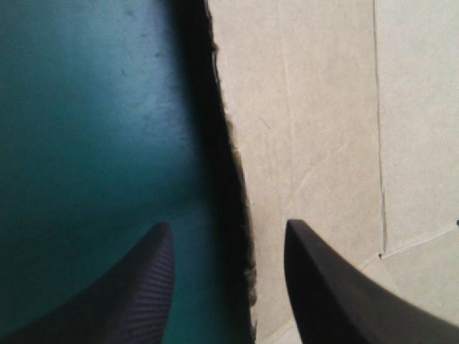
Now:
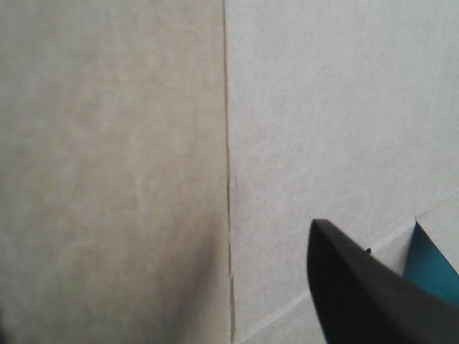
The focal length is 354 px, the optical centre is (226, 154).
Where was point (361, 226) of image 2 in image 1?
out of view
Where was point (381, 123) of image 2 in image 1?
out of view
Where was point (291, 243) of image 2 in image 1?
[435, 173]
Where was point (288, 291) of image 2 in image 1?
[434, 219]
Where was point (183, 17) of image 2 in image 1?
out of view
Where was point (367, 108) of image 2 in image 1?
out of view
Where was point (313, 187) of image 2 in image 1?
[454, 123]
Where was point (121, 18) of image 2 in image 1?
out of view
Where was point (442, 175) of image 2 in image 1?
out of view
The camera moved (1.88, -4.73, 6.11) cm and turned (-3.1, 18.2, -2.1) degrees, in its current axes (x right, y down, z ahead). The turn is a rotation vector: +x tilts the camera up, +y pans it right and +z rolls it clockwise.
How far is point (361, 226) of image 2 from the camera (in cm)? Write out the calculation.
In image 1: out of view, so can't triangulate
Estimated depth ≈ 24.5 cm
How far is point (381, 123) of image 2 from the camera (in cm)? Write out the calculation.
In image 1: out of view, so can't triangulate
Estimated depth ≈ 22.9 cm
